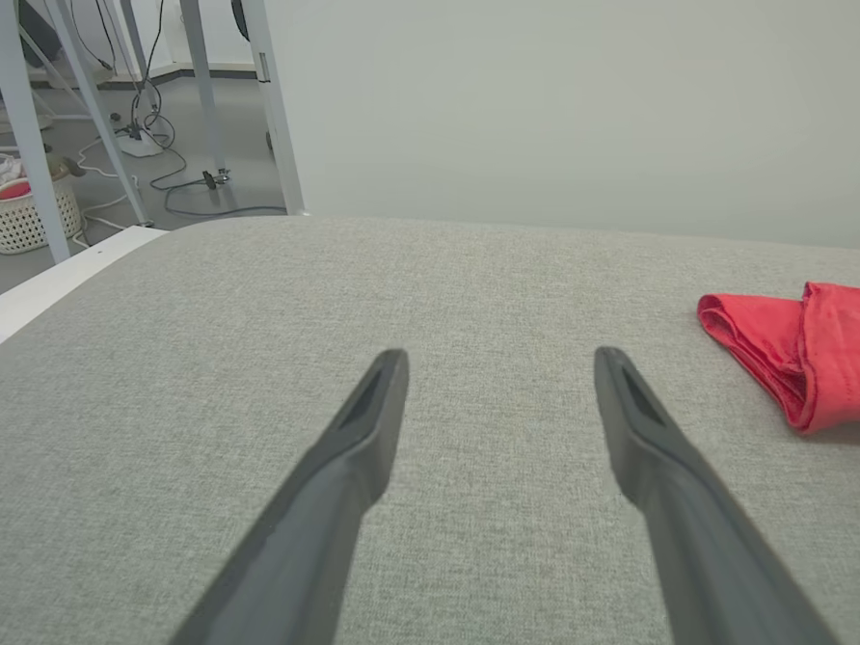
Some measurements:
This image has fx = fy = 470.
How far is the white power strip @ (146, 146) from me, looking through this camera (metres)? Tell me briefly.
I'd say 1.616 metres.
